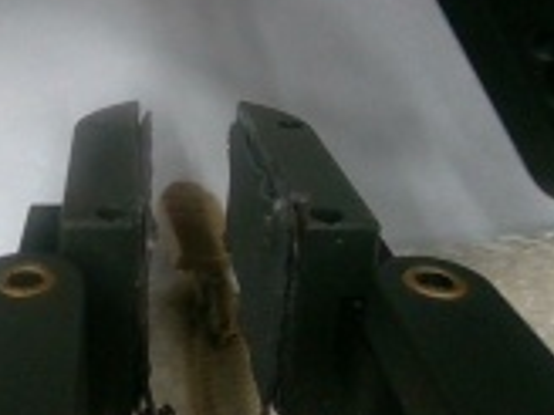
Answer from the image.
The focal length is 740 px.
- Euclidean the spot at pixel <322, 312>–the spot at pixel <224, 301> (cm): 3
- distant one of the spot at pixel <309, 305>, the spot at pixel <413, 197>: spot at pixel <413, 197>
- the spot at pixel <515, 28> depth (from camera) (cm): 8
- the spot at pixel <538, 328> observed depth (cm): 12
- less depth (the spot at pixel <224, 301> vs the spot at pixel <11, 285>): spot at pixel <11, 285>
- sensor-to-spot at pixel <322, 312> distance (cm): 8
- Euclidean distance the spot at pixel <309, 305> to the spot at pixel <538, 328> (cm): 6
